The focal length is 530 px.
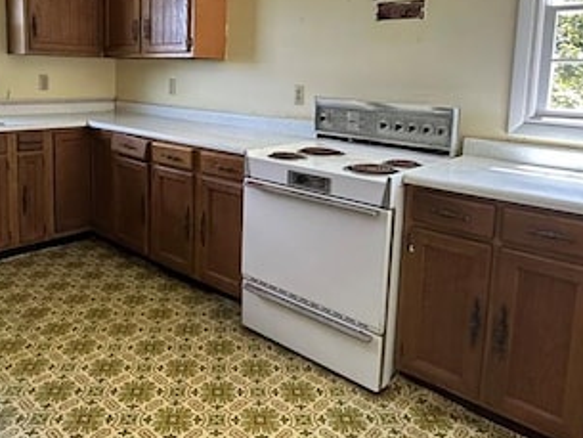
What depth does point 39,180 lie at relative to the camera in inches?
136

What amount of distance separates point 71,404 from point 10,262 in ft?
5.51

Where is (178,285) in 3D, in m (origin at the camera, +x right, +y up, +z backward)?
(-0.70, -0.38, -3.25)

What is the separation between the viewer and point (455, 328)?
2.20 m

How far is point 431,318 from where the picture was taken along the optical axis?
2258mm

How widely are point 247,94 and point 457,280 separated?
1.92 m

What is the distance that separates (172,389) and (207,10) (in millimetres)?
2320

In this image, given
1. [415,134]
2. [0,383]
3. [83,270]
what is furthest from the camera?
[83,270]

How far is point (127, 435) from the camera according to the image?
6.53 ft

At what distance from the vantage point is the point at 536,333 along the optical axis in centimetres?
201

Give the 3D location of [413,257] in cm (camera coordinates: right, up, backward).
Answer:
(48, -14, -223)

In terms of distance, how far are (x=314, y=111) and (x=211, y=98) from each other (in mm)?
922

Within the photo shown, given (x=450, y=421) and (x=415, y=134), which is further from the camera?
(x=415, y=134)

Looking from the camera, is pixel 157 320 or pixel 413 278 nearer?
pixel 413 278

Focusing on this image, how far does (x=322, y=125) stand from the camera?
3.04 metres

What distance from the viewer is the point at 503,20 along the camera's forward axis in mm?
2396

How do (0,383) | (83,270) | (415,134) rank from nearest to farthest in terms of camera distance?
(0,383) → (415,134) → (83,270)

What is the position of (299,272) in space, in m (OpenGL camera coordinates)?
(0.02, -0.22, -2.46)

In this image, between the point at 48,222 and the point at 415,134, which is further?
the point at 48,222

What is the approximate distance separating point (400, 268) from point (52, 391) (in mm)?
1498

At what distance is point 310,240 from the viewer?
2380mm

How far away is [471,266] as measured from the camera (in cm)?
210

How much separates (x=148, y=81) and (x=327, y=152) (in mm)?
2094
